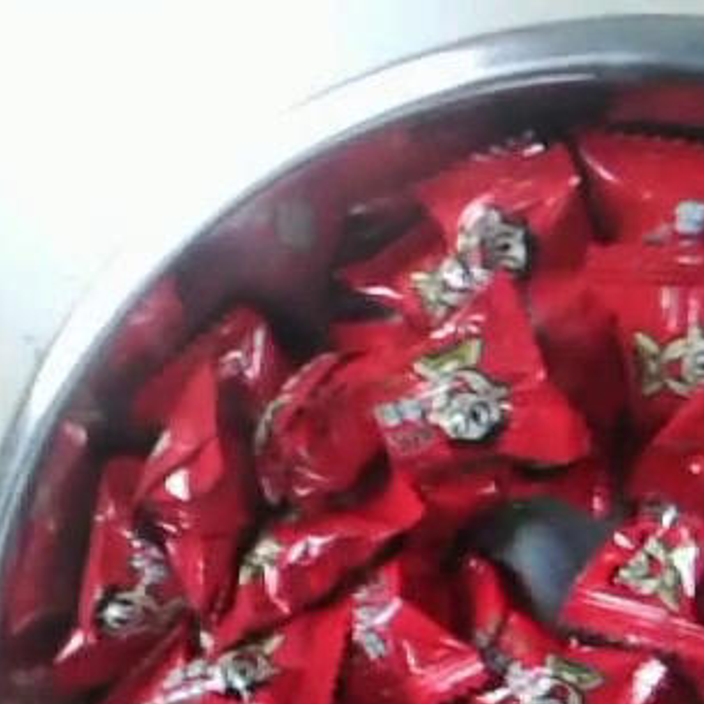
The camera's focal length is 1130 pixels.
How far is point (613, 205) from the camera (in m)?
0.176
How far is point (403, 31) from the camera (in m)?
0.210
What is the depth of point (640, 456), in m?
0.181
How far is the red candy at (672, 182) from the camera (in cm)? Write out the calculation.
Physical span ≈ 1.4 cm
Endpoints: (666, 240), (678, 141)
Span in pixels = √((678 - 666)² + (240 - 141)²) = 100 px
Depth = focal length · physical span / span in pixels = 1130 · 1.4 / 100 = 15.8 cm
